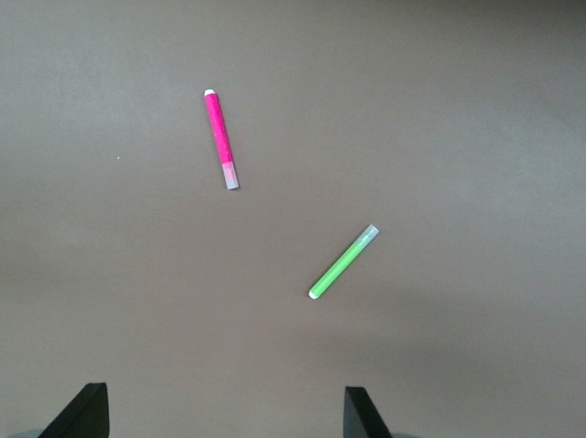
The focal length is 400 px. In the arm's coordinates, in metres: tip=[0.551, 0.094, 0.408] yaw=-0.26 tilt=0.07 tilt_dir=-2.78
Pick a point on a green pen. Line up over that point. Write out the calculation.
Green pen: pixel (352, 253)
Where the gripper would land: (263, 245)
Error right in the image ≈ 0.122 m
Error up in the image ≈ -0.008 m
Image right, in the arm's axes = (cos(yaw), sin(yaw)) = (cos(-0.26), sin(-0.26)) = (0.966, -0.257)
Image up, in the arm's axes = (-sin(yaw), cos(yaw)) = (0.257, 0.966)
Move = error right × image right + error up × image up = 0.122 × (0.966, -0.257) + (-0.008) × (0.257, 0.966) = (0.116, -0.039) m
Target = tip + move = (0.551, 0.094) + (0.116, -0.039) = (0.667, 0.055) m
Distance to move = √(0.116² + (-0.039)²) = 0.122 m
Lined up before moving (within 0.02 m)? 0.122 ≥ 0.02, so no
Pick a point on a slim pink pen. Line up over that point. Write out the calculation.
Slim pink pen: pixel (211, 98)
Where the gripper would land: (263, 245)
Error right in the image ≈ -0.067 m
Error up in the image ≈ 0.198 m
Image right, in the arm's axes = (cos(yaw), sin(yaw)) = (cos(-0.26), sin(-0.26)) = (0.966, -0.257)
Image up, in the arm's axes = (-sin(yaw), cos(yaw)) = (0.257, 0.966)
Move = error right × image right + error up × image up = -0.067 × (0.966, -0.257) + 0.198 × (0.257, 0.966) = (-0.014, 0.208) m
Target = tip + move = (0.551, 0.094) + (-0.014, 0.208) = (0.537, 0.302) m
Distance to move = √((-0.014)² + 0.208²) = 0.208 m
Lined up before moving (within 0.02 m)? 0.208 ≥ 0.02, so no
